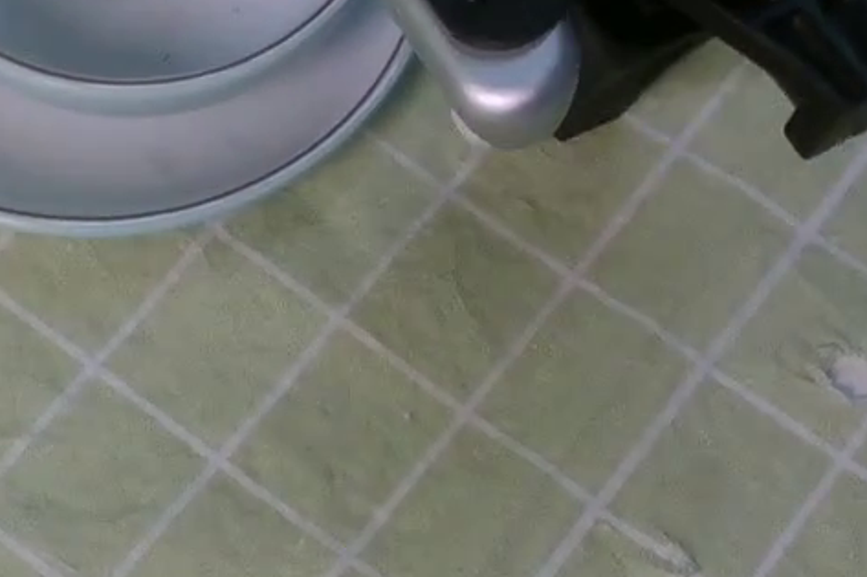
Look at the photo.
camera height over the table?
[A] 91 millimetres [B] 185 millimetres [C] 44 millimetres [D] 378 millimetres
[D]
